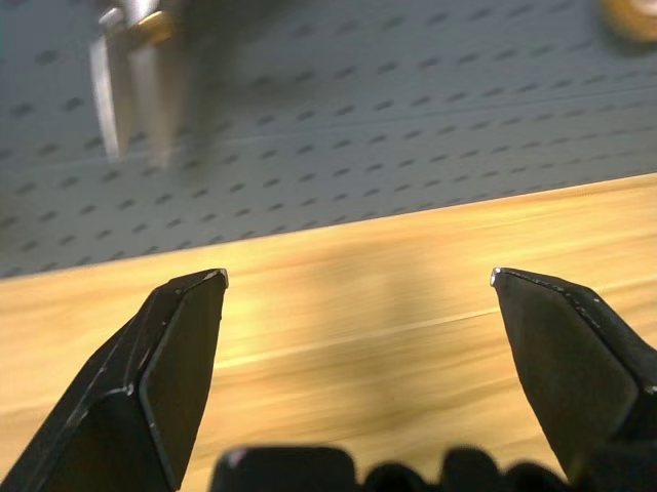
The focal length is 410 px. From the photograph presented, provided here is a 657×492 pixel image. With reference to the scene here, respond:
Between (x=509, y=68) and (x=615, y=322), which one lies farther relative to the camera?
(x=509, y=68)

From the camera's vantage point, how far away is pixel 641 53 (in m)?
0.25

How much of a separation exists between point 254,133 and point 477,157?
0.16 meters

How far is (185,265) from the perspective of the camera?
11.95 inches

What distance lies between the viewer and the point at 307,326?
0.27 metres

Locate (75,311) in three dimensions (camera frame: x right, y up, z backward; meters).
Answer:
(-0.179, -0.045, -0.284)

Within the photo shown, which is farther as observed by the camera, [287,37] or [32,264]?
[32,264]

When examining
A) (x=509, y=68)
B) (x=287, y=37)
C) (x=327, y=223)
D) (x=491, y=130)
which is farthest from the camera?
(x=327, y=223)

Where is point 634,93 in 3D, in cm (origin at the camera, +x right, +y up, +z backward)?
(20.8, 10.5, -27.1)

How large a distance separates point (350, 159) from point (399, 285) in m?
0.10

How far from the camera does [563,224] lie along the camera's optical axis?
320mm

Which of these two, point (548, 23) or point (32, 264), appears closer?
point (548, 23)

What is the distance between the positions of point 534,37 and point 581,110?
0.08 metres

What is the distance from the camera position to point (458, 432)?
8.99 inches

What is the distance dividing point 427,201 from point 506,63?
115 millimetres

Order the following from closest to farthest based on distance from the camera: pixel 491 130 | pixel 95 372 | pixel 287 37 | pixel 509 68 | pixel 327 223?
pixel 95 372 < pixel 287 37 < pixel 509 68 < pixel 491 130 < pixel 327 223

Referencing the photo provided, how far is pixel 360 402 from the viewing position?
241mm

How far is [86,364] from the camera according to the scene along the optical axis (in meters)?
0.07

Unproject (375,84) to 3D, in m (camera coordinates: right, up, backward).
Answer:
(0.027, 0.094, -0.231)

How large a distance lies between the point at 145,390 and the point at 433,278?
0.828 feet

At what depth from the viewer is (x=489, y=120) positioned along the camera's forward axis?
26.7 centimetres

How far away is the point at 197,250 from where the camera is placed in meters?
0.31
